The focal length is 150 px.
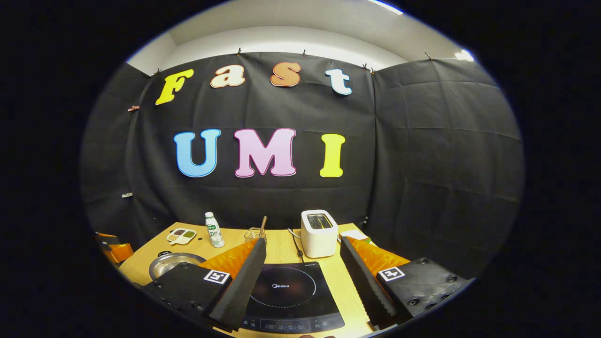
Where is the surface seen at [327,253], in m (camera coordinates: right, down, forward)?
(0.106, 0.368, 0.524)

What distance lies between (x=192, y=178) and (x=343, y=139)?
1056 mm

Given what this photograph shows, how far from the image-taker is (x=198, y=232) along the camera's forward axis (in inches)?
26.39

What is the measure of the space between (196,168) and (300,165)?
682 millimetres

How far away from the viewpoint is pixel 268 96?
85.6cm

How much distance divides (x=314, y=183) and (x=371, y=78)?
1197 millimetres

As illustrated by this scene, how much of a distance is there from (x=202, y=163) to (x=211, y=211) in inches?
14.08

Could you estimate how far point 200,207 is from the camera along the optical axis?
0.826m

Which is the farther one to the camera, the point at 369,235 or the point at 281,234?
the point at 369,235

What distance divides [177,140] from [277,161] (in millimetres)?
712

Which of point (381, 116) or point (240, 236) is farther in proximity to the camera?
point (381, 116)

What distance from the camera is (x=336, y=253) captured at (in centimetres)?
55.5

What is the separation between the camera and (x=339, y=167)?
995mm

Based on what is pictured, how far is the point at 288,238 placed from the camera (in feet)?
2.328

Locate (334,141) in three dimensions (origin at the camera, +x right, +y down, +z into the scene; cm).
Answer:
(21.5, -23.7, 96.8)

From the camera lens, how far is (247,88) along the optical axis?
0.817 metres

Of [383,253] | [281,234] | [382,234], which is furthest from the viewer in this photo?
[382,234]

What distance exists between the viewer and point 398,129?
0.851 m

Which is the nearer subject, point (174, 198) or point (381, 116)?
point (174, 198)

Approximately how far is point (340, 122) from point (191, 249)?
1244mm

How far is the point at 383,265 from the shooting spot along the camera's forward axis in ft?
0.242

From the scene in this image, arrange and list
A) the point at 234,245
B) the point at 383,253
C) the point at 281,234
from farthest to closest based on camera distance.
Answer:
the point at 281,234
the point at 234,245
the point at 383,253

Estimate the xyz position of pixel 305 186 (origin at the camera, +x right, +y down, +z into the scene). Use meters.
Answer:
(0.028, 0.098, 0.962)
